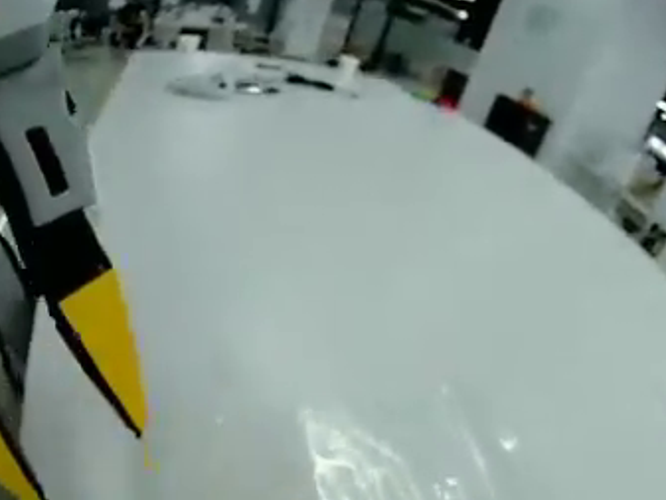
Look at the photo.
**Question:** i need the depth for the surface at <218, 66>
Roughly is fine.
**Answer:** Roughly 93 cm.

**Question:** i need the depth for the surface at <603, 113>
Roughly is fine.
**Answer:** Roughly 187 cm.

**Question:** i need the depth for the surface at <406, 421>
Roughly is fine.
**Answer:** Roughly 22 cm.

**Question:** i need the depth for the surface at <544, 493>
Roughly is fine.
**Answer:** Roughly 20 cm.

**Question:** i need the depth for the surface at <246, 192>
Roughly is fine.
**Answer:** Roughly 40 cm.

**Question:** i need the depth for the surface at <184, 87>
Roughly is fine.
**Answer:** Roughly 67 cm.

